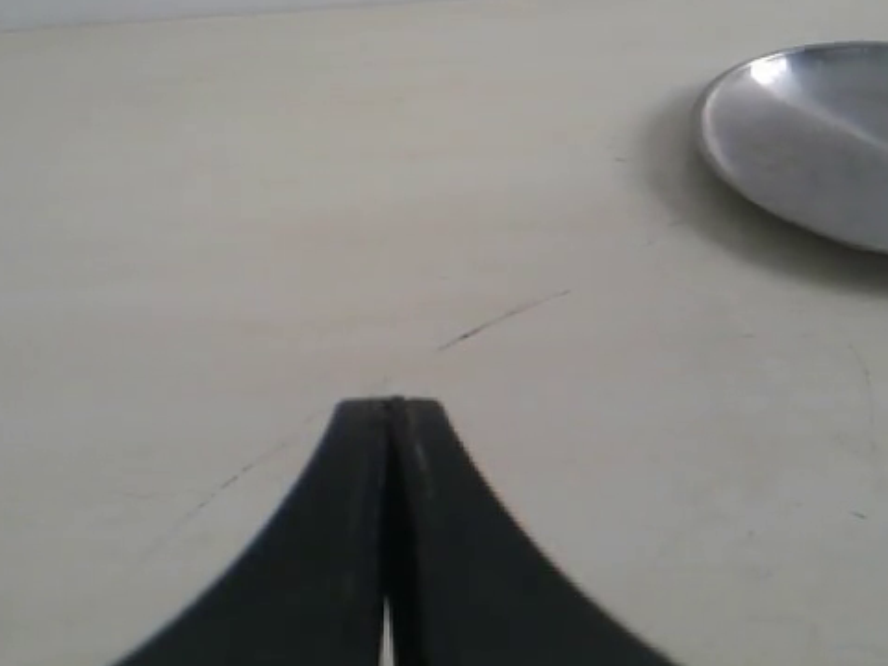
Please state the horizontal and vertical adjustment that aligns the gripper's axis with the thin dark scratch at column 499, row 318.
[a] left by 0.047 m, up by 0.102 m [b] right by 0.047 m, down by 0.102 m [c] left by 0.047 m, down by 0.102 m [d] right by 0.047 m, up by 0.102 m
[b]
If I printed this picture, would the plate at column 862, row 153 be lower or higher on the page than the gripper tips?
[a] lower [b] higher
[b]
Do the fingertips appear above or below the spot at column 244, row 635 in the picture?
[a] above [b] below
[a]
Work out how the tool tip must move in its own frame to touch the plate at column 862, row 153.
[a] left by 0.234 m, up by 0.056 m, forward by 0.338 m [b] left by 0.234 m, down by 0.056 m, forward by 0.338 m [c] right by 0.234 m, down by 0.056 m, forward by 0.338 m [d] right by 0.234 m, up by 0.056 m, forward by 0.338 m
[c]
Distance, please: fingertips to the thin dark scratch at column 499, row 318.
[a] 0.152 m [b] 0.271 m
[b]
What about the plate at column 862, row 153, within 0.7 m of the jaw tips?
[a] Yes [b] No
[a]
